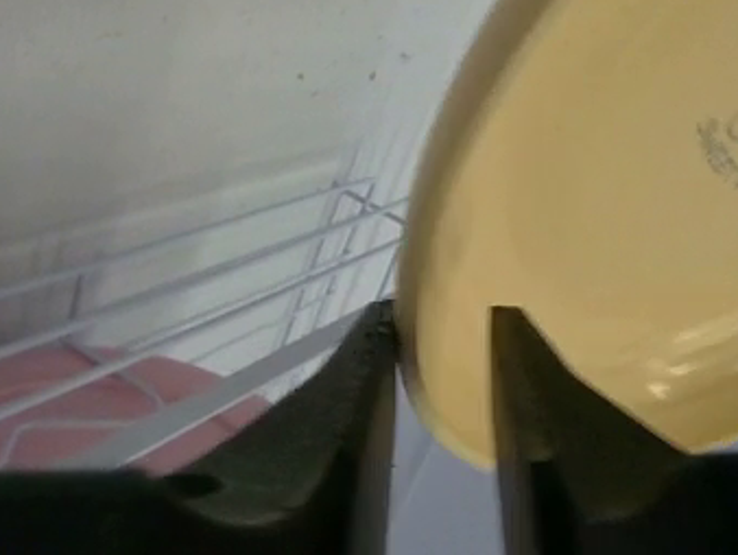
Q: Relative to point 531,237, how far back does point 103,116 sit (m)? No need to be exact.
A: It's 0.16 meters deeper.
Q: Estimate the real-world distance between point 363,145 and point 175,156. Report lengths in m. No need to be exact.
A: About 0.15 meters apart.
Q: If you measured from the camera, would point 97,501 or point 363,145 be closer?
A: Closer: point 97,501
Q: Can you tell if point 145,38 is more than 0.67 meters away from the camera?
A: nope
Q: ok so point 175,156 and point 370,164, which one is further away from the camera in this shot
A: Point 370,164 lies farther out.
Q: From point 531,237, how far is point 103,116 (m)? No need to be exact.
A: It comes to 0.21 meters.
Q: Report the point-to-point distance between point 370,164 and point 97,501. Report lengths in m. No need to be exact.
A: Roughly 0.48 meters.
